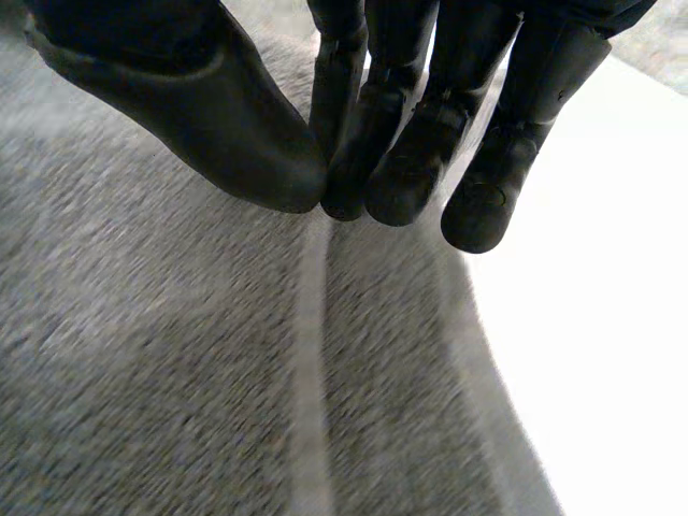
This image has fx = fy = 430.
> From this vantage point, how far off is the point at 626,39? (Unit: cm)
55.1cm.
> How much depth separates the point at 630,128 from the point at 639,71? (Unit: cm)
16.2cm.
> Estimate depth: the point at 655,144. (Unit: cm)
38.1cm.
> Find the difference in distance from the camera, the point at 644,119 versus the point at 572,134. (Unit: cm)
8.9cm.
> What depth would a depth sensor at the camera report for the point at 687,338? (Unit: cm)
19.4cm.
